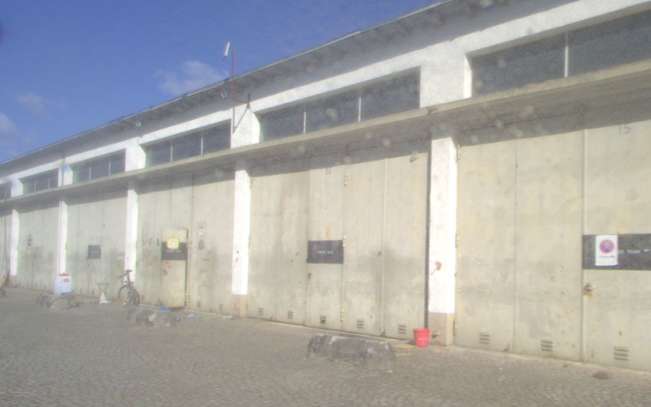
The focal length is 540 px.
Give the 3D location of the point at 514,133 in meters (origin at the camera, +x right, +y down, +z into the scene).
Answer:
(3.01, -1.07, 8.32)

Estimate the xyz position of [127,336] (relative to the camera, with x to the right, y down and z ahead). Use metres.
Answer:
(-3.59, 2.38, 10.23)

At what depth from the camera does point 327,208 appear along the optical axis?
1144cm

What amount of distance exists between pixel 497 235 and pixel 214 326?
6575 millimetres

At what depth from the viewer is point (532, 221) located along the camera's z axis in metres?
7.93

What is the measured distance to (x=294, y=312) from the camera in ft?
38.9

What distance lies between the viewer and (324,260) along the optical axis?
11.3 metres

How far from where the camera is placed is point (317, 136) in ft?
36.6

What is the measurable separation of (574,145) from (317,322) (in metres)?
6.22

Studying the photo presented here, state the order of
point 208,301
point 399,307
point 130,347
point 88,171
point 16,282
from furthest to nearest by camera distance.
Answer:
point 16,282 → point 88,171 → point 208,301 → point 399,307 → point 130,347

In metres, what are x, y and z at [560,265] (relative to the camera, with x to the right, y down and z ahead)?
(3.46, 0.87, 7.51)

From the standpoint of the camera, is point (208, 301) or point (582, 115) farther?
point (208, 301)

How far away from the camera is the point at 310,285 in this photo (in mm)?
11555

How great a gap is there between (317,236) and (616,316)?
20.7 feet

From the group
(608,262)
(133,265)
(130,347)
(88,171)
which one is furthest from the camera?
(88,171)

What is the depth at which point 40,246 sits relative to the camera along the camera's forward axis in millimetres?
24558

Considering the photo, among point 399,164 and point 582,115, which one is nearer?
point 582,115

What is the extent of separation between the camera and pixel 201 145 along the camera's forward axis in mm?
15632

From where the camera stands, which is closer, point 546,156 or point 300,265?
point 546,156

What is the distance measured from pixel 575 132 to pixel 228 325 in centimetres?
806

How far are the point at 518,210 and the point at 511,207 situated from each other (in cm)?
14

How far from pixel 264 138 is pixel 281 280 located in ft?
11.7

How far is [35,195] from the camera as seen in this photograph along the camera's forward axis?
2457 centimetres
